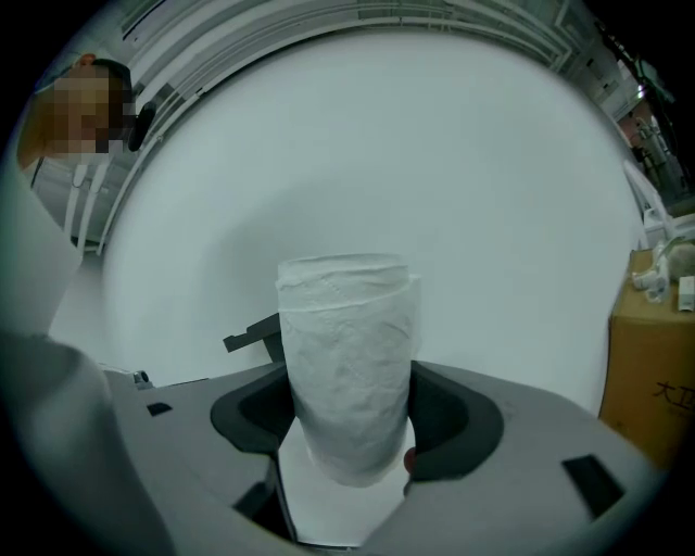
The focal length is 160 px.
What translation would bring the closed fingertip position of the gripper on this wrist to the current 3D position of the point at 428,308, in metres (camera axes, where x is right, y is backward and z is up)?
(0.132, -0.136, 0.004)

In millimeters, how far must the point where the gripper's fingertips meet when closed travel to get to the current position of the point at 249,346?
276

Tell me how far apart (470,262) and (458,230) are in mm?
57

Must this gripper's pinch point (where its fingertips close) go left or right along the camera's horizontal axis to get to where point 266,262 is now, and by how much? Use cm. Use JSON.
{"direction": "left", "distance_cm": 15.0}

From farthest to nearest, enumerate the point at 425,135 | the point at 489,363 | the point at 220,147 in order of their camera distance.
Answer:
the point at 220,147 > the point at 425,135 > the point at 489,363

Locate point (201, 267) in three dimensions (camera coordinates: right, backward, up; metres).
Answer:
(-0.364, -0.322, 0.026)

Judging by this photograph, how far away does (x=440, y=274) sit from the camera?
24.4cm

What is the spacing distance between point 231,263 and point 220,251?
50mm

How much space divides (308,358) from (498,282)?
323 mm

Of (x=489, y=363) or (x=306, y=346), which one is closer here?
(x=306, y=346)

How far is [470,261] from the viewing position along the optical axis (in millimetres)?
237

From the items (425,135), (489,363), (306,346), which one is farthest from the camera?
(425,135)

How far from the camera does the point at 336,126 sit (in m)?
0.30

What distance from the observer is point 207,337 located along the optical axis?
30.4 centimetres

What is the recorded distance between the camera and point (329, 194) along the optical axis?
28.2 centimetres

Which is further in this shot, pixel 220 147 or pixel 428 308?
pixel 220 147

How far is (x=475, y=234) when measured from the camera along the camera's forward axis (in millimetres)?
239

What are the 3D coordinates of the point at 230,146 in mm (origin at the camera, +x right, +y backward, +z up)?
(-362, -352, 404)

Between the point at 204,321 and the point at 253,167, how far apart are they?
390mm

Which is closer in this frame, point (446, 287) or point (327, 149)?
point (446, 287)

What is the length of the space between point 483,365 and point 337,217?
0.37 m

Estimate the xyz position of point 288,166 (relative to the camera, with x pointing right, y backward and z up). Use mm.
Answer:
(-133, -304, 243)

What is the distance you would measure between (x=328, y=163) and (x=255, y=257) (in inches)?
9.39

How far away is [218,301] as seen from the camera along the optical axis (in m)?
0.30

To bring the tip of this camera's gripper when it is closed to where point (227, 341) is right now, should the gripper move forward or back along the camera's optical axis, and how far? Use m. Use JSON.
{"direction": "forward", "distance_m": 0.053}

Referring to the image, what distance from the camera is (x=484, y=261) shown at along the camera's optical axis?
23.4cm

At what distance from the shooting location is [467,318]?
9.11 inches
